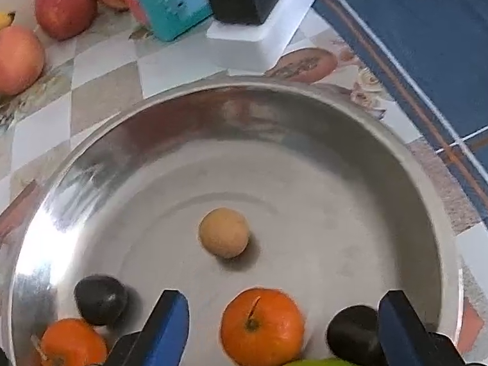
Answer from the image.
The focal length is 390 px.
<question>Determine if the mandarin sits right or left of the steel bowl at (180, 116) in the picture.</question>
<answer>Right</answer>
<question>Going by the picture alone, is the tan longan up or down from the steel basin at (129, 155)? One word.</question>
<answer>Down</answer>
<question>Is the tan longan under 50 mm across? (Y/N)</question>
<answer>Y</answer>
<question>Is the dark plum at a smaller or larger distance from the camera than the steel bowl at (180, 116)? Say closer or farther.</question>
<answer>Closer</answer>
